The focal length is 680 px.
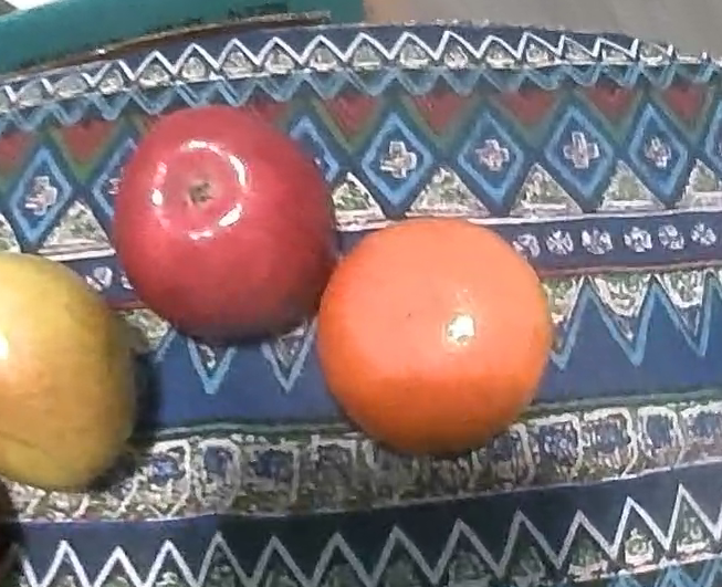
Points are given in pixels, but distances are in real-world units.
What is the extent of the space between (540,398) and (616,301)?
49 millimetres

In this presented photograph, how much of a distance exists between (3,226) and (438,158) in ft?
0.578

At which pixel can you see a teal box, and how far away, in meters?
(117,21), 0.393 meters

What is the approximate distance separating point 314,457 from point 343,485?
0.043 feet

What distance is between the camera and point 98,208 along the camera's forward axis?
0.842 feet

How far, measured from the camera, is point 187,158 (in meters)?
0.194

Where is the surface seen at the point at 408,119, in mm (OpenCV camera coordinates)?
(19, -70, 269)

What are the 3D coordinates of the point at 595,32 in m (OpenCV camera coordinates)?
(0.107, -0.125, 0.289)

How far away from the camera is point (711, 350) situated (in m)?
0.216

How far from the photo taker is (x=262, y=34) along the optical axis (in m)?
0.280

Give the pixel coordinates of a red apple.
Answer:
[222,218]

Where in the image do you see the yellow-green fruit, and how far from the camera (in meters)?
(19,367), 0.160 meters

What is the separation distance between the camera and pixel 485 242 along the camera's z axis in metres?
0.185

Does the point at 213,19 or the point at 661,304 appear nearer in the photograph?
the point at 661,304

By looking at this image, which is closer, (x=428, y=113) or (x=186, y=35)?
(x=428, y=113)

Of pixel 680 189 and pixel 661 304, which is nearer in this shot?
pixel 661 304

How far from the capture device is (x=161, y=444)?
0.210m

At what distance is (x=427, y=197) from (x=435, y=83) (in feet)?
0.177

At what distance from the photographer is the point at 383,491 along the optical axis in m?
0.200

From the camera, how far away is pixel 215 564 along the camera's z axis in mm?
187
